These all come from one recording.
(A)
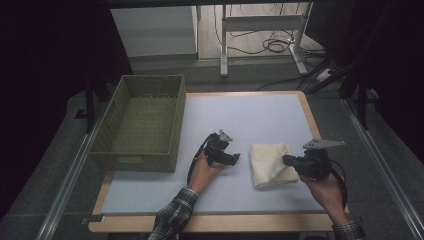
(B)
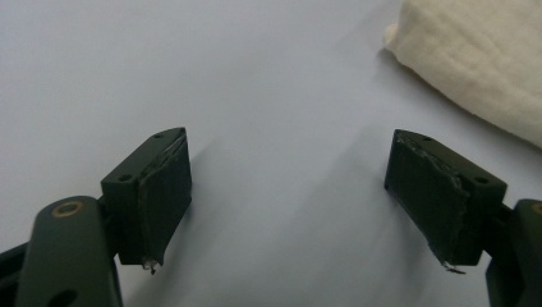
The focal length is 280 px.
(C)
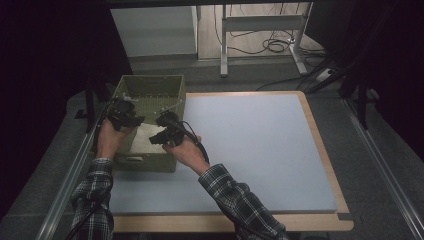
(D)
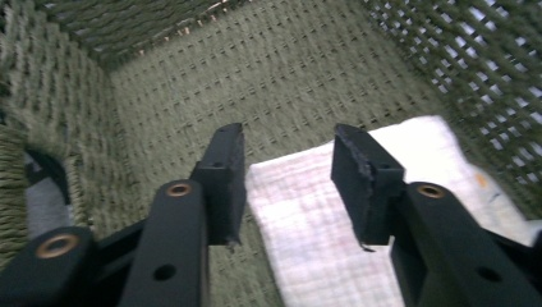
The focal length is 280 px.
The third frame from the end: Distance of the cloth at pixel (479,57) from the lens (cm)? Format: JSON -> {"answer_cm": 12.4}
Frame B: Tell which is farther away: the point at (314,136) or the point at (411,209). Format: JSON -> {"answer": "point at (314,136)"}
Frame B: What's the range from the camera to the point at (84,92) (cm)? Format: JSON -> {"answer_cm": 12.2}
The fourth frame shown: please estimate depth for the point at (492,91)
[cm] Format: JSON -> {"answer_cm": 16.5}
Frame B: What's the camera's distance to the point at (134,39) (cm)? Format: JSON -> {"answer_cm": 13.7}
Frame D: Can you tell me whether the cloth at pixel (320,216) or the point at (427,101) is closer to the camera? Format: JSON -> {"answer": "cloth at pixel (320,216)"}
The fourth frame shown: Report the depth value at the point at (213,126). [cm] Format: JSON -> {"answer_cm": 23.8}
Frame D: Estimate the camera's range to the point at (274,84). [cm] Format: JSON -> {"answer_cm": 24.1}
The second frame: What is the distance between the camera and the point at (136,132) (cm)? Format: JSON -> {"answer_cm": 11.4}
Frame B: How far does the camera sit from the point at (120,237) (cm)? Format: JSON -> {"answer_cm": 6.6}
